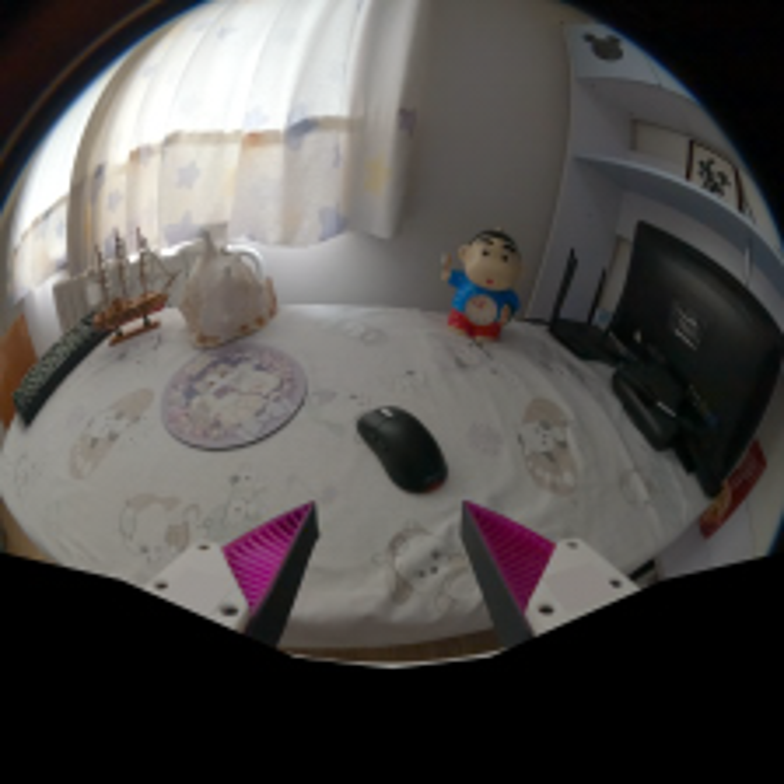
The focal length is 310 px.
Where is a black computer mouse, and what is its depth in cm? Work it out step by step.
Position in the image: (404, 446)
Endpoints: (383, 463), (429, 431)
Span in pixels = √((429 − 383)² + (463 − 431)²) = 56 px
Physical span ≈ 6.1 cm
Depth = focal length × physical span ÷ span in pixels = 310 × 6.1 ÷ 56 = 33.8 cm
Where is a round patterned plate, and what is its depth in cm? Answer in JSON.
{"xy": [232, 397], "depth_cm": 37.7}
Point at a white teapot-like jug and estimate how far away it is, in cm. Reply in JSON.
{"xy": [222, 288], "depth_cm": 42.1}
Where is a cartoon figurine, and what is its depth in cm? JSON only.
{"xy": [484, 288], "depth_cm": 53.5}
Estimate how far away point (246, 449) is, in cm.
32.0
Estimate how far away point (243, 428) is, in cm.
34.0
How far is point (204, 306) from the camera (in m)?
0.430
